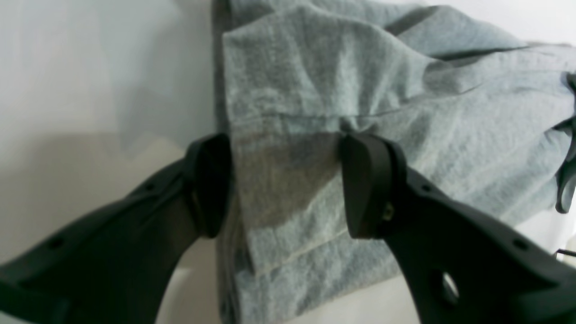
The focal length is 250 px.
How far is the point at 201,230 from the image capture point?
9.0 centimetres

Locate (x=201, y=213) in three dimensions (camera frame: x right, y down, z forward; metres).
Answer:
(-0.032, 0.017, 0.085)

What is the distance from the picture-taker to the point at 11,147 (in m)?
0.09

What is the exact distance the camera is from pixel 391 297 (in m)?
0.20

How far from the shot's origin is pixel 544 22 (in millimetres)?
223

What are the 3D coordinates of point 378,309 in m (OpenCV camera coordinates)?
(0.070, 0.119, 0.200)

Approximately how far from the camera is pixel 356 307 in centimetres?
18.8

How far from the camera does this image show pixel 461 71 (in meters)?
0.14

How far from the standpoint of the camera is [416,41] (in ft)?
0.45

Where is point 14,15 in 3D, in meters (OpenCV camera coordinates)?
(-0.095, -0.051, 0.080)

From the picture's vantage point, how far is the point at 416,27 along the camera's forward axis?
0.14 metres

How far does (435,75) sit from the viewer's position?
14.2 centimetres
